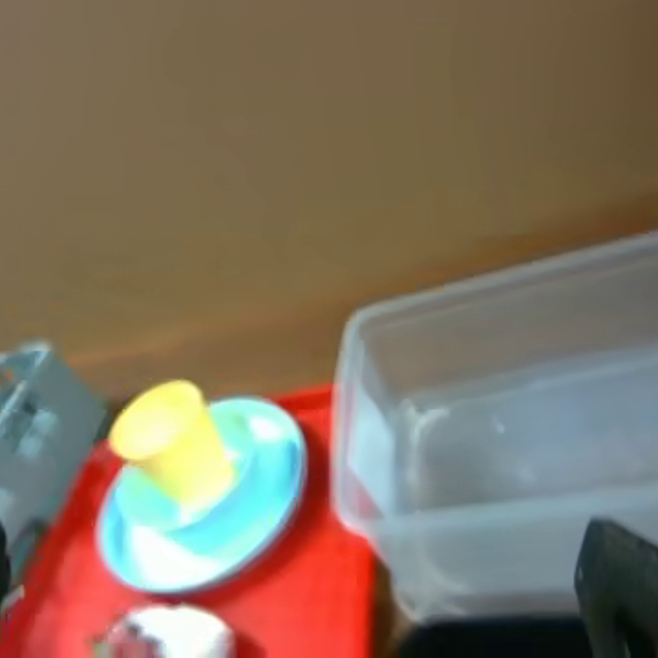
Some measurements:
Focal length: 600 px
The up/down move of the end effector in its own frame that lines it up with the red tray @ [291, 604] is 26 centimeters down.
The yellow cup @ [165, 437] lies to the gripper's left.
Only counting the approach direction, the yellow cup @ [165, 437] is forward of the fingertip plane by 29 centimeters.
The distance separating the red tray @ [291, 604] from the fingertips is 33 centimeters.
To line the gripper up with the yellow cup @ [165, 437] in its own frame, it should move 9 centimeters to the left and 18 centimeters down.
